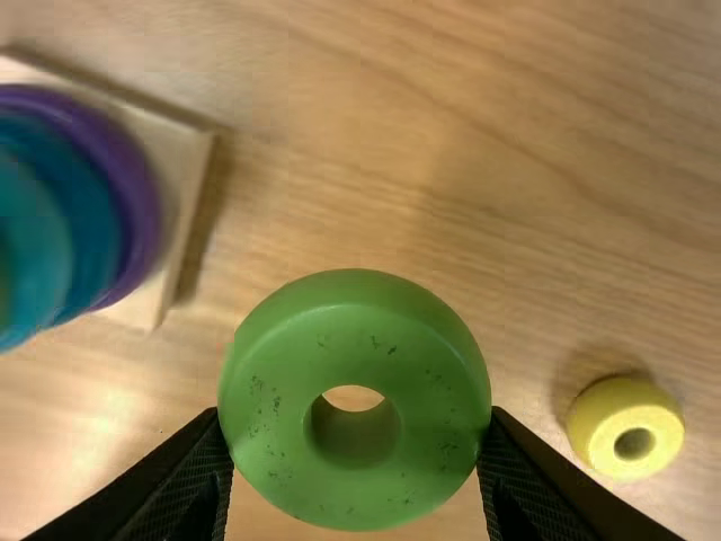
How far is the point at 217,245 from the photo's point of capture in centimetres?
18.5

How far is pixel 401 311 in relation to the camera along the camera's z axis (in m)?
0.074

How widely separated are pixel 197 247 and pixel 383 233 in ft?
0.258

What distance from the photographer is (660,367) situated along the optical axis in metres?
0.203

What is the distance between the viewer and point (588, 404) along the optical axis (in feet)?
0.658

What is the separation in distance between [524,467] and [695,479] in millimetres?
233

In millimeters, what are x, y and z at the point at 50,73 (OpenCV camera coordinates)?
(-101, -66, 144)

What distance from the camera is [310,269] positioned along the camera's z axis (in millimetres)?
188

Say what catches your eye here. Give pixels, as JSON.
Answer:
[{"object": "yellow ring", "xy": [625, 428]}, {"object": "light green ring", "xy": [272, 452]}]

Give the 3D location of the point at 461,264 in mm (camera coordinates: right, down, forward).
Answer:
(46, -4, 186)

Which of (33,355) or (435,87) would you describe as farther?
(33,355)

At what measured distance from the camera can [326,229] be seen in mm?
182

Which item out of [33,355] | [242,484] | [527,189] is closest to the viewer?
[527,189]

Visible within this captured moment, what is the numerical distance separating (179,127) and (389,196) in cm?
8.1

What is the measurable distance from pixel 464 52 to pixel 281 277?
113mm

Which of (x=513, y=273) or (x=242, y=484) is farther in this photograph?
(x=242, y=484)

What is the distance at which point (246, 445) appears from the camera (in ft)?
0.270

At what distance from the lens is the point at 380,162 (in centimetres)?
17.1
